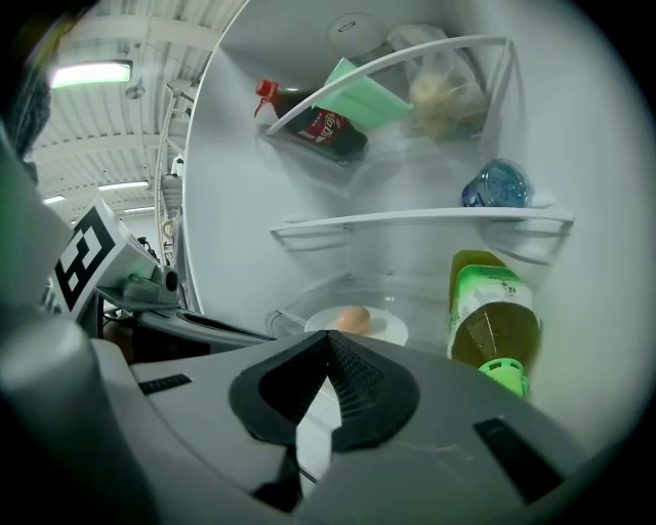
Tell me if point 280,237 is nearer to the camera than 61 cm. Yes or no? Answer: Yes
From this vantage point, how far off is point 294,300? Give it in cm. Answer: About 34.5 cm
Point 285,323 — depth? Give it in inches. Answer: About 10.7 in
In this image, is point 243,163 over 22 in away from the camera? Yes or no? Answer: No
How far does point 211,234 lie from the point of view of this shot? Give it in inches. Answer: About 8.1 in
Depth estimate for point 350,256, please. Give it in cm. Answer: About 50.2 cm
